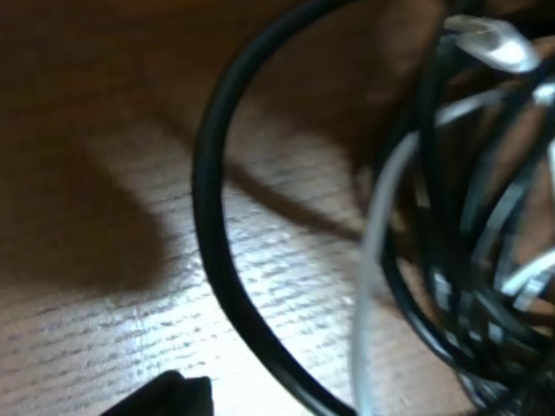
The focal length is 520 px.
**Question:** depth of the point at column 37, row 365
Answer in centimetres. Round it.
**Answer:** That's 12 centimetres.

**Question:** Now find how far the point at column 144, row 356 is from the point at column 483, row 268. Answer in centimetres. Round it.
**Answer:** It's about 8 centimetres.

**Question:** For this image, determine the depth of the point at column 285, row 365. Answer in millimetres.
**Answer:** 125 millimetres, roughly.

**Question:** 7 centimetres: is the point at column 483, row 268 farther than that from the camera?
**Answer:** Yes.

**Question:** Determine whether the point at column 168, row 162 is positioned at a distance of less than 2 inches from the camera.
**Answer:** No.

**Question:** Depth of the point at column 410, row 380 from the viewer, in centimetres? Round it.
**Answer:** Approximately 14 centimetres.

